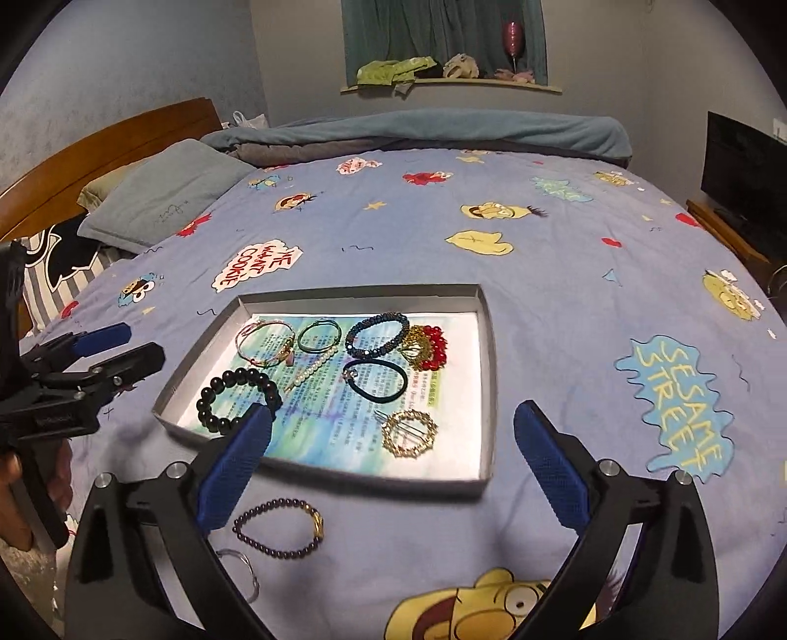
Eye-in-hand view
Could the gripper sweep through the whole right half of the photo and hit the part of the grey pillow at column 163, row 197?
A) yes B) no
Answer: B
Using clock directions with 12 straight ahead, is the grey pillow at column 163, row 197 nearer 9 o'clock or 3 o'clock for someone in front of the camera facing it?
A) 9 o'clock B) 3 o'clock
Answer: B
